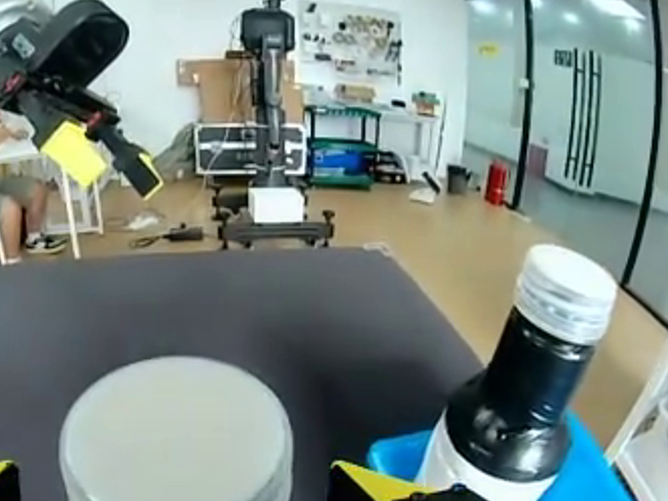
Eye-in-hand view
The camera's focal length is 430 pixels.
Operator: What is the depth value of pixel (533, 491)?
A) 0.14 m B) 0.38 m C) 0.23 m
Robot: A) 0.14 m
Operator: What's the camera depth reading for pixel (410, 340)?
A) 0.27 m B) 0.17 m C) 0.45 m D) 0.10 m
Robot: C) 0.45 m
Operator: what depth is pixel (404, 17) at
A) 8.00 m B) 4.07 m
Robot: B) 4.07 m
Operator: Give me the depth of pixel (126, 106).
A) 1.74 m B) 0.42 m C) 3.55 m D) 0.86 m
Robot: C) 3.55 m
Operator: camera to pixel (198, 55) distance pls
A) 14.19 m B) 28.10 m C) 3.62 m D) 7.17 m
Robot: C) 3.62 m
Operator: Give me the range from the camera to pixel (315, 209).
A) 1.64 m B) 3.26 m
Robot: B) 3.26 m
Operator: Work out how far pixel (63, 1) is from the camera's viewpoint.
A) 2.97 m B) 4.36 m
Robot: A) 2.97 m
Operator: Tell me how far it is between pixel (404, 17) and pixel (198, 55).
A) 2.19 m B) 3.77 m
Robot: A) 2.19 m
